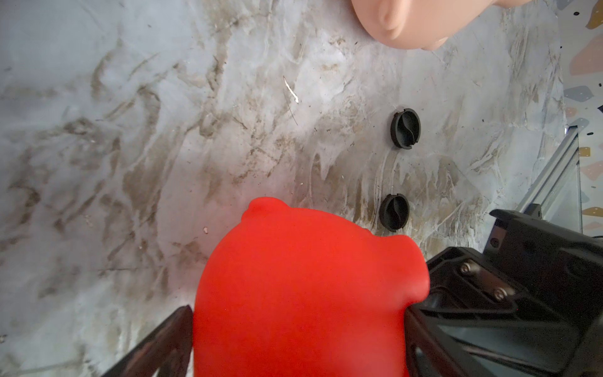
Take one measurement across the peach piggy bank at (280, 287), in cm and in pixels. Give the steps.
Physical span ≈ 9.0 cm
Edge pixels: (198, 287), (429, 287)
Span in the image = 429 - 198 = 231 px
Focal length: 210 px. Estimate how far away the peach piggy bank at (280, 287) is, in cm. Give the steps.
Depth = focal length × physical span / span in the image = 210 × 9.0 / 231 = 8.2 cm
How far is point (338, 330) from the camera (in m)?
0.07
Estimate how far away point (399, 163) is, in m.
0.21
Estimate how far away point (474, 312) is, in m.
0.10
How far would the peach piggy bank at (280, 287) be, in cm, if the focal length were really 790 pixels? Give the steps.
Depth = focal length × physical span / span in the image = 790 × 9.0 / 231 = 30.8 cm
